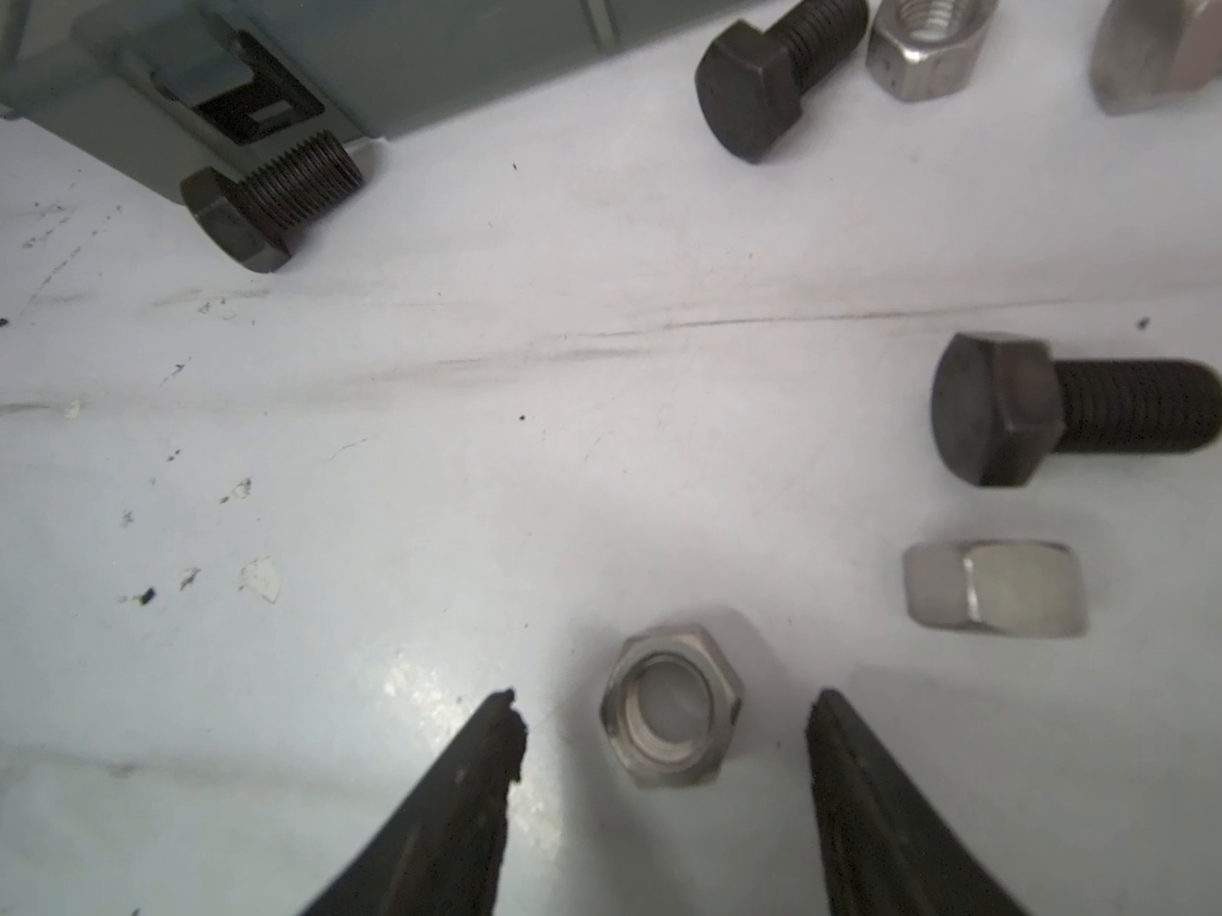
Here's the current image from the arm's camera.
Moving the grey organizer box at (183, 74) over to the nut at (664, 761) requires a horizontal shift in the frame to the right.
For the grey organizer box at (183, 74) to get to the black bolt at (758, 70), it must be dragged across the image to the right.
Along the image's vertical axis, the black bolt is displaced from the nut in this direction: up.
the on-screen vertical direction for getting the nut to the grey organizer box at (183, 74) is up
